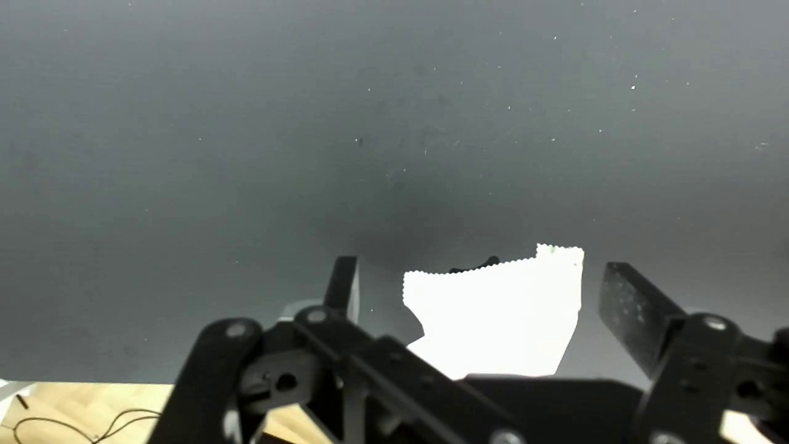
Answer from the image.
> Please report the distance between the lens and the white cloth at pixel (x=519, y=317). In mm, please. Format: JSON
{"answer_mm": 255}
